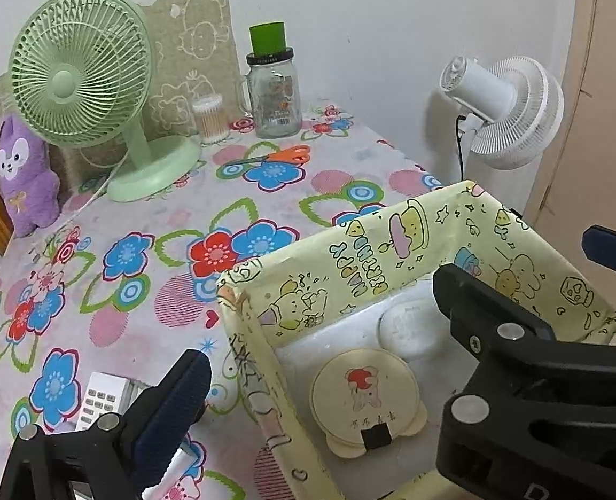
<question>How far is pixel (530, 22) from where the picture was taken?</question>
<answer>61.3 centimetres</answer>
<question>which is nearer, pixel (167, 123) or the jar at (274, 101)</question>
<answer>the jar at (274, 101)</answer>
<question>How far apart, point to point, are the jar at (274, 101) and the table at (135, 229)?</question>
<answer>27.4 centimetres</answer>
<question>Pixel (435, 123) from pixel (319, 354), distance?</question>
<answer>75.9 centimetres</answer>
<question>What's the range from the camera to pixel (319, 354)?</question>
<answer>23.3 centimetres</answer>
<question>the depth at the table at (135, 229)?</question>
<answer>39.1 centimetres</answer>
